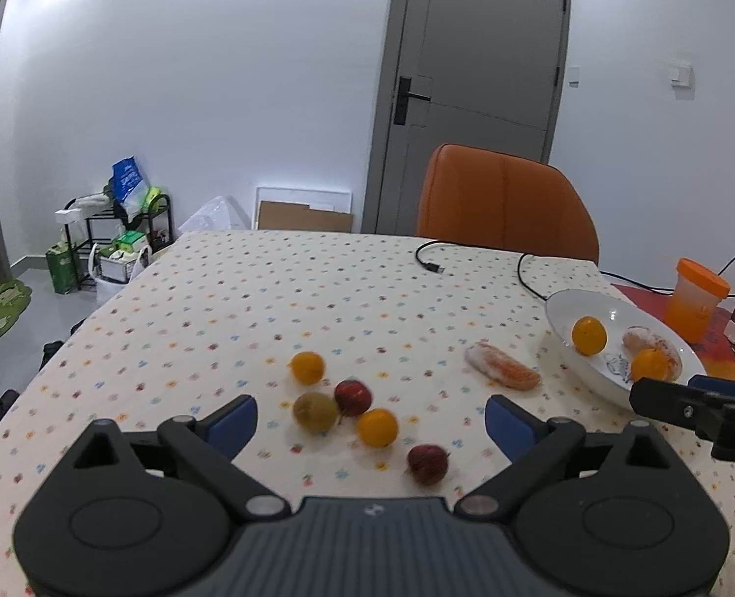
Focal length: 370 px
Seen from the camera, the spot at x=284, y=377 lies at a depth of 0.27 meters.
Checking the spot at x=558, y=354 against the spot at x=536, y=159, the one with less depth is the spot at x=558, y=354.
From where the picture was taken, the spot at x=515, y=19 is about 1.27 meters away.
